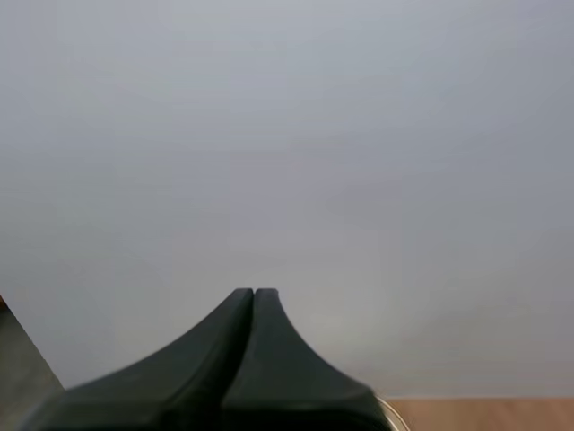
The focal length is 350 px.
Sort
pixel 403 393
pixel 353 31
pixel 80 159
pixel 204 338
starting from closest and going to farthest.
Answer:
pixel 204 338, pixel 353 31, pixel 80 159, pixel 403 393

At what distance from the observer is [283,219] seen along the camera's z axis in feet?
1.214

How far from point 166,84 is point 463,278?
14.20 inches

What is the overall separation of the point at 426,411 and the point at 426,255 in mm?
228

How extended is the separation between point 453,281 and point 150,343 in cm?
38.5

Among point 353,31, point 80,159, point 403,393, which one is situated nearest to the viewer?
point 353,31

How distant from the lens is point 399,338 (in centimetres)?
41.1

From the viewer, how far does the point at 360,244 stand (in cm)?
37.2

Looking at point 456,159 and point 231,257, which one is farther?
point 231,257

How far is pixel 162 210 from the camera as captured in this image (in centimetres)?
38.3

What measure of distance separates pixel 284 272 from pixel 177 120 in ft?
0.643

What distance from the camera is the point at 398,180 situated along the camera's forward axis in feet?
1.124

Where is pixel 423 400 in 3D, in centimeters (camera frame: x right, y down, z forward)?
(16.7, 23.9, 44.3)

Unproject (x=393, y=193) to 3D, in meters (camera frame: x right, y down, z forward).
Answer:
(0.099, -0.021, 0.348)

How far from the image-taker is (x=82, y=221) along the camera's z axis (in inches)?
15.67

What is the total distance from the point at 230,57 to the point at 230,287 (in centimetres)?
24.9

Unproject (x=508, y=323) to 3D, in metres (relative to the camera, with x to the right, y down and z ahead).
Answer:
(0.239, 0.122, 0.385)

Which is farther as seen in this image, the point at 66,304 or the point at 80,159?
the point at 66,304

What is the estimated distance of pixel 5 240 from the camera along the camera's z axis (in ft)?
1.372

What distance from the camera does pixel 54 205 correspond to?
39.2 cm

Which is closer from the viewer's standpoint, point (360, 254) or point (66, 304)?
point (360, 254)

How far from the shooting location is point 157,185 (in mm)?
371

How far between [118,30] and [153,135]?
0.315ft
